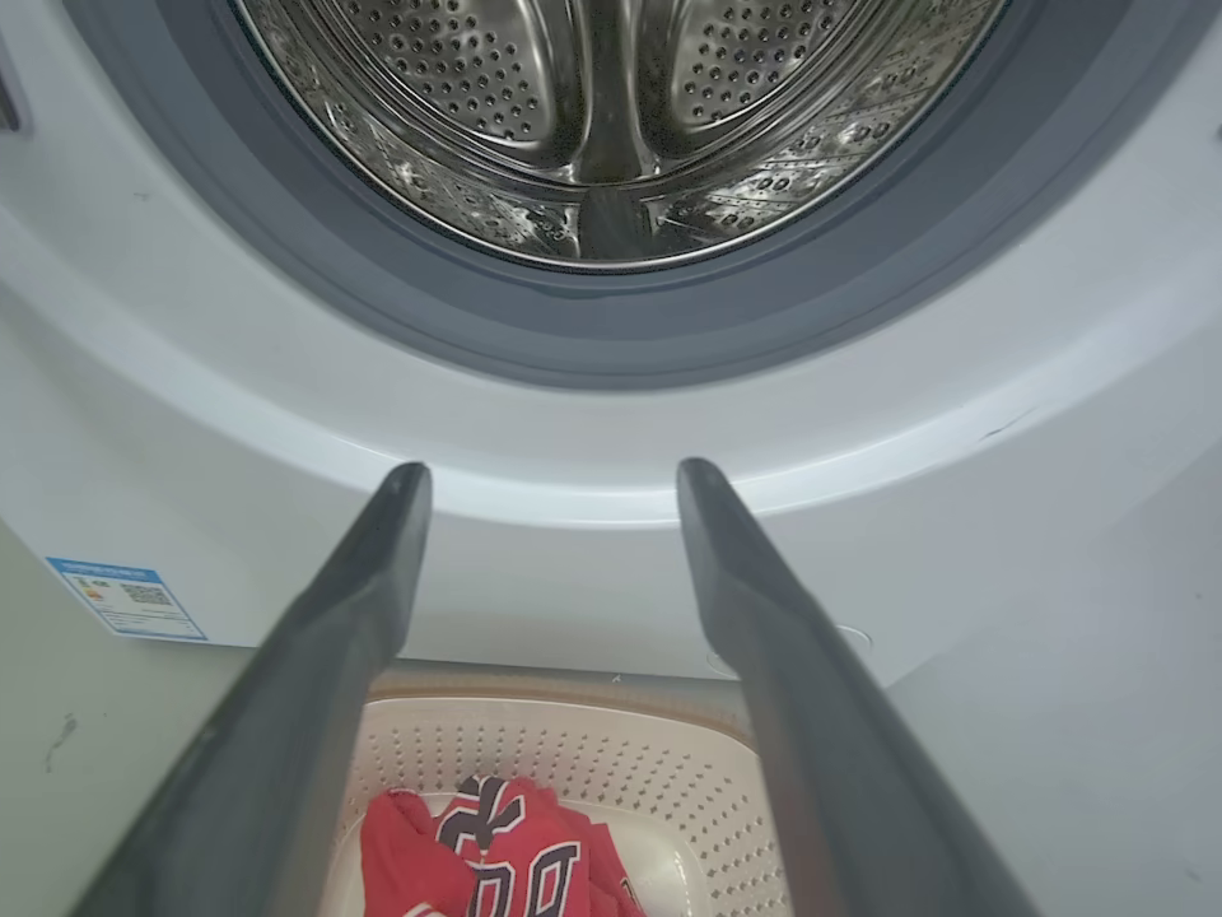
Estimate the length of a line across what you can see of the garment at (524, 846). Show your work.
Real size ≈ 15.6 cm
Edges: (362, 846), (614, 846)
Apparent size = 614 - 362 = 252 px
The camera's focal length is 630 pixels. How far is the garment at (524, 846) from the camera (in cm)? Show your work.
Distance = focal length * real size / apparent size = 630 * 15.6 / 252 = 39.0 cm
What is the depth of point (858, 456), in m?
0.309
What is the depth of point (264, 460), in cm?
30.2
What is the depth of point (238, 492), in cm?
32.2
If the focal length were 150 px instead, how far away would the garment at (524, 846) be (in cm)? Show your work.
Distance = focal length * real size / apparent size = 150 * 15.6 / 252 = 9.3 cm
